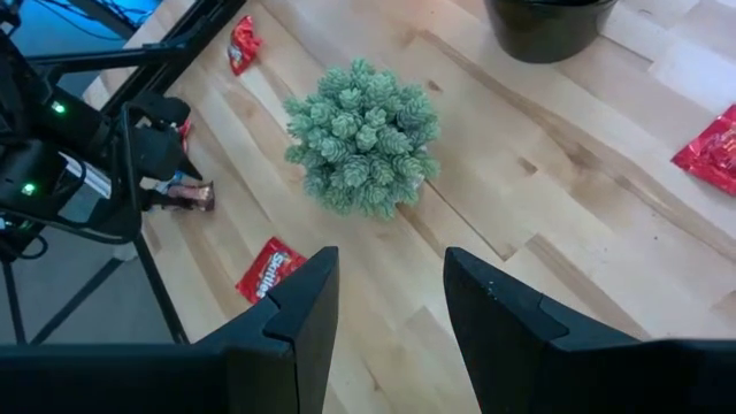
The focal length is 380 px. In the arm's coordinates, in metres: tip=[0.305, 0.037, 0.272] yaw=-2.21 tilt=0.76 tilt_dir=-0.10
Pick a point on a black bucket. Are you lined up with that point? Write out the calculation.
Black bucket: at (545, 29)
Spot straight below the gripper: (508, 296)
Offset right in the image ≈ 0.060 m
Offset up in the image ≈ 0.226 m
Image right, in the arm's axes = (cos(yaw), sin(yaw)) = (cos(-2.21), sin(-2.21)) = (-0.597, -0.803)
Image up, in the arm's axes = (-sin(yaw), cos(yaw)) = (0.803, -0.597)
Move = offset right × image right + offset up × image up = 0.060 × (-0.597, -0.803) + 0.226 × (0.803, -0.597) = (0.146, -0.183) m
New position = tip + move = (0.305, 0.037) + (0.146, -0.183) = (0.451, -0.146) m
Distance to move = √(0.146² + (-0.183)²) = 0.234 m
Lined up (within 0.02 m)? 0.234 ≥ 0.02, so no
